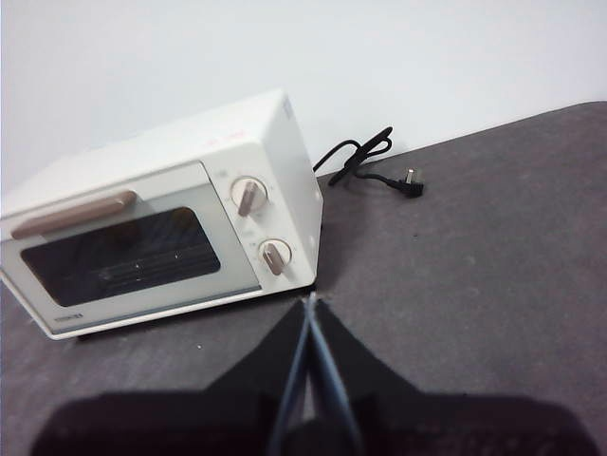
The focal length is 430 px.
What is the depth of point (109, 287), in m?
0.517
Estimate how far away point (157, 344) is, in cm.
51.8
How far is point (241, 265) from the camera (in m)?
0.474
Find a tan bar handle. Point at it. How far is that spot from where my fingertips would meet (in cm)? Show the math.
Where the fingertips would meet: pixel (314, 329), depth ~ 12.3 cm
Tan bar handle: pixel (112, 204), depth ~ 41.5 cm
Ahead = object depth - fingertip depth = 41.5 - 12.3 = 29.2 cm
Right of the fingertips ~ -19.3 cm
Down from the fingertips ~ -5.1 cm
Distance = sqrt(ahead**2 + right**2 + down**2) = sqrt(29.2**2 + (-19.3)**2 + (-5.1)**2) = 35.4 cm
